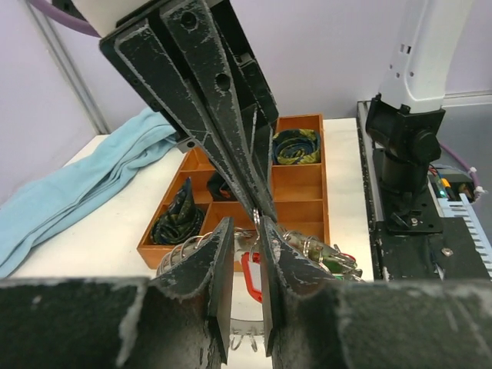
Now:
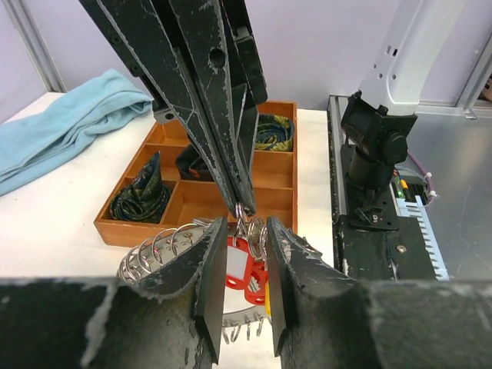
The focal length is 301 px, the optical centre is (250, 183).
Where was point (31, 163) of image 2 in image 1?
[84, 200]
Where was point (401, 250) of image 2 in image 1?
[447, 254]
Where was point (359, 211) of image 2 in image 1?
[395, 215]
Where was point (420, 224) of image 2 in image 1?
[468, 224]
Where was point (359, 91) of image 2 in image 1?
[379, 94]
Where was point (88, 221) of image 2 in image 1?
[132, 248]
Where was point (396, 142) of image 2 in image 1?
[424, 140]
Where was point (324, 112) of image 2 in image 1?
[353, 119]
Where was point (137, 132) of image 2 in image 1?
[173, 162]
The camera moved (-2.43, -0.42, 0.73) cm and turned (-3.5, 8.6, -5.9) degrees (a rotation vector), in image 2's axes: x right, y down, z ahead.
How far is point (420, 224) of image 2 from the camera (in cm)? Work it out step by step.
Match in image 1: (468, 224)
Lens distortion: small
With the camera's turn undone = (468, 224) rotated by (3.5, -8.6, 5.9) degrees = (400, 221)
Shift in x = 400 − 420 = -20 px
Pixels from centre = 400 − 250 = 150 px
Depth = (focal length × move right − pixels from centre × move ahead) ÷ shift = (301 × (-2.43) − 150 × 0.73) ÷ (-20) = (-731.43 − 109.5) ÷ (-20) = -840.93 ÷ (-20) = 42.0 cm
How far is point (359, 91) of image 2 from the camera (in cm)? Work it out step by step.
Match in image 1: (379, 94)
Lens distortion: small
With the camera's turn undone = (379, 94) rotated by (3.5, -8.6, 5.9) degrees = (339, 90)
Shift in x = 339 − 359 = -20 px
Pixels from centre = 339 − 250 = 89 px
Depth = (focal length × move right − pixels from centre × move ahead) ÷ shift = (301 × (-2.43) − 89 × 0.73) ÷ (-20) = (-731.43 − 64.97) ÷ (-20) = -796.4 ÷ (-20) = 39.8 cm
